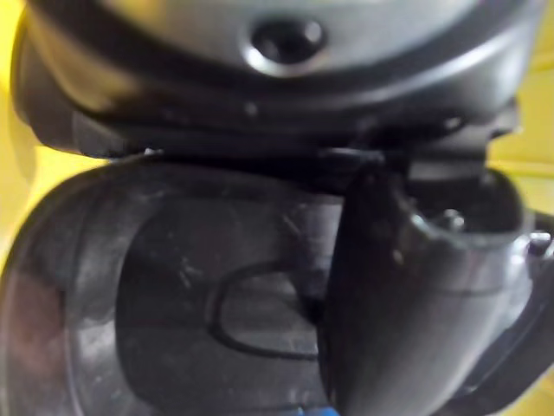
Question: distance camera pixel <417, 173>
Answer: 54 mm

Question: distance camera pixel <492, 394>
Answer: 130 mm

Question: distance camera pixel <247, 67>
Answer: 45 mm

